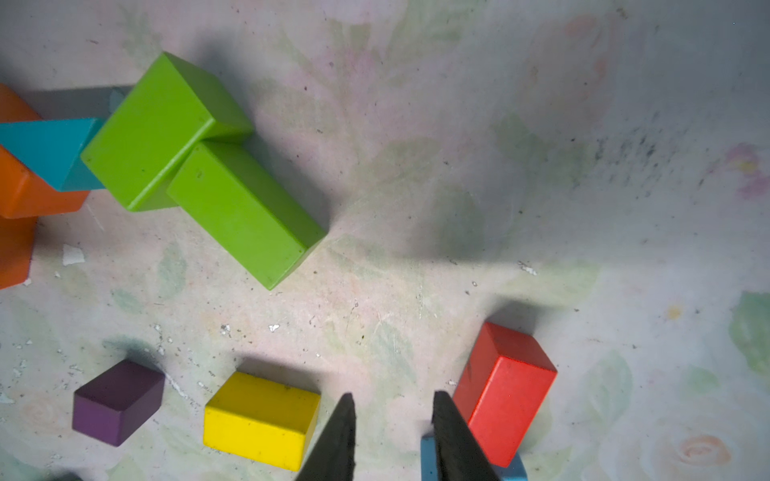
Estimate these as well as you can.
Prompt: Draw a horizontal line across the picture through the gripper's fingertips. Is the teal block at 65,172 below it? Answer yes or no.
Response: No.

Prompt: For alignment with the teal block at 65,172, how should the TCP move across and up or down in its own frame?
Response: Left 5.7 inches / up 2.4 inches.

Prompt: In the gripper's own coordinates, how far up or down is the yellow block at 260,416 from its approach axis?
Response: Down 2.4 inches.

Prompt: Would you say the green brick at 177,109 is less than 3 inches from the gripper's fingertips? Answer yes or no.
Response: No.

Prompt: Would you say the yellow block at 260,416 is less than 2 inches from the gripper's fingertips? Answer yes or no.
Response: No.

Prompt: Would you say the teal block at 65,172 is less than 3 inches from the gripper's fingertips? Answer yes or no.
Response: No.

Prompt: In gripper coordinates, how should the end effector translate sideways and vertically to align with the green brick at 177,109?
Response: Left 3.4 inches / up 3.3 inches.

